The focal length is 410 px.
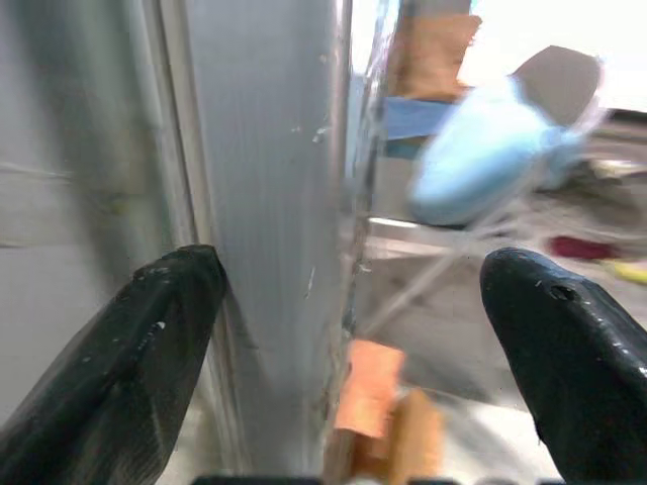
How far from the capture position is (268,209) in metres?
0.092

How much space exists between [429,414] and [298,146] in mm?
888

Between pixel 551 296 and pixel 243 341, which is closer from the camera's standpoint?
pixel 551 296

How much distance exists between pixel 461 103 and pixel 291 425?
0.878 m

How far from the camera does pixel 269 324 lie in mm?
109

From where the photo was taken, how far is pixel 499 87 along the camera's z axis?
0.859 m

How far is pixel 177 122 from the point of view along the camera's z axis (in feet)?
0.282

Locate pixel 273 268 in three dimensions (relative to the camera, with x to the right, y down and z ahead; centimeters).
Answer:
(-1.3, 0.6, 10.0)

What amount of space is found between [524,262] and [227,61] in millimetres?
73

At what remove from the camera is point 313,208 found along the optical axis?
0.316 feet

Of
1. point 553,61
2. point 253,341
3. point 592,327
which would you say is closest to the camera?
point 592,327

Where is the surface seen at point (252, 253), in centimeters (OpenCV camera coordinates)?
(-1.8, 0.2, 9.7)

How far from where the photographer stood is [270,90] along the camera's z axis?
0.262 ft

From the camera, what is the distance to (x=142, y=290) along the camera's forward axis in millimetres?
71

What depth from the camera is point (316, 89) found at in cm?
8.2

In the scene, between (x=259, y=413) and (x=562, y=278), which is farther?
(x=259, y=413)

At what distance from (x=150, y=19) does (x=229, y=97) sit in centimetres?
2.1

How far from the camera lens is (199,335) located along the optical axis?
8.6 centimetres

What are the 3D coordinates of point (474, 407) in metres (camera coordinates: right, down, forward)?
(0.334, 0.376, 0.932)

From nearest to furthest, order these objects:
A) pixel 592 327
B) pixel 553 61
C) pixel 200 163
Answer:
pixel 592 327 < pixel 200 163 < pixel 553 61

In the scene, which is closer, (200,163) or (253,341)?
(200,163)

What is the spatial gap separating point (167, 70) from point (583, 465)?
104 mm

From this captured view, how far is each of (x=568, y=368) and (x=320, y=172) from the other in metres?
0.061
